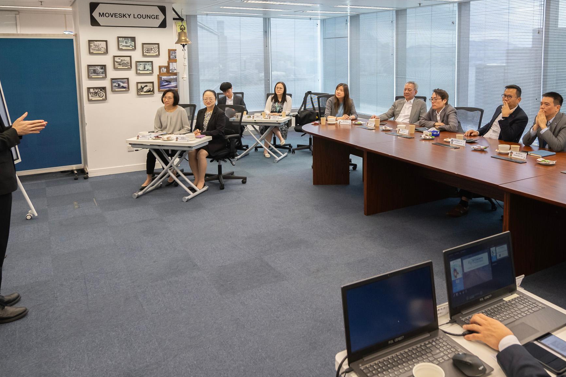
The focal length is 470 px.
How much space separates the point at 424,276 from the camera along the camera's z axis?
1.63 meters

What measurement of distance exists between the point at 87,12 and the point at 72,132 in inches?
74.3

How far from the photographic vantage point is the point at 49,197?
6.65 meters

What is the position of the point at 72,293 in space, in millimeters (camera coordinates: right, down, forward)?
(-1568, 771, 3896)

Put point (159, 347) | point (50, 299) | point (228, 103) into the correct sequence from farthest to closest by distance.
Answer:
point (228, 103), point (50, 299), point (159, 347)

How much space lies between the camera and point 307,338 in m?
3.07

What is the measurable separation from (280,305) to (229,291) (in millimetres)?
489

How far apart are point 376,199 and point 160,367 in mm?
3099

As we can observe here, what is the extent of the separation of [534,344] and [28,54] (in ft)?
25.3

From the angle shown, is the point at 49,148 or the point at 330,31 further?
the point at 330,31

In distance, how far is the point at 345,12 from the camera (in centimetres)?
1008

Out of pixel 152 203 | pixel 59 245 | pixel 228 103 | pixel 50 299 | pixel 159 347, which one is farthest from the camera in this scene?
pixel 228 103

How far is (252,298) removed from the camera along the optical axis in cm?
363

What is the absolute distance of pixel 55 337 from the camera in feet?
10.9

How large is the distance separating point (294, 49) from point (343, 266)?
8760mm

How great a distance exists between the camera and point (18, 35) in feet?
28.6

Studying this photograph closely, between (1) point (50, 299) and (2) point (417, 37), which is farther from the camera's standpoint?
(2) point (417, 37)

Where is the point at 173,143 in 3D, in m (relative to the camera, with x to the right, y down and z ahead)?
(-1.36, -0.60, 6.16)

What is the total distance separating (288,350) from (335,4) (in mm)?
7166

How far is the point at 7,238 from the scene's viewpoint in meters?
3.28

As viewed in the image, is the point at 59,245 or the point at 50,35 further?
the point at 50,35

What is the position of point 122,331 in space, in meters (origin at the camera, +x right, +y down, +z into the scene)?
(-1.02, 0.91, 3.33)

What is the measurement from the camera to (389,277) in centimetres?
156
